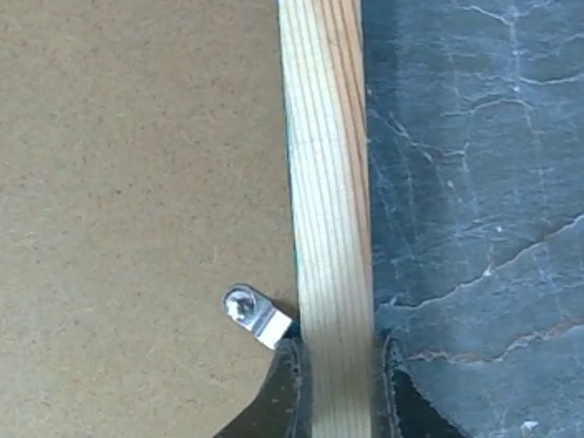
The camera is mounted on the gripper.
Q: closest to cam between point (324, 377) and point (528, 63)?
A: point (324, 377)
Q: Tell me the distance from the camera to point (438, 184). Use centimetres.
A: 15.7 centimeters
Q: Say whether point (282, 95) is located less than 20 centimeters from the camera that shot this.
A: yes
Q: How far away does point (103, 107) sit from the point where this was shot, in centimetres?
A: 15.7 centimeters
Q: How far into the scene is point (201, 123), counting from the camera, in centimetres?
A: 15.7 centimeters
Q: What depth would a depth sensor at the camera report for point (470, 224), in centimetres?
A: 15.8 centimeters
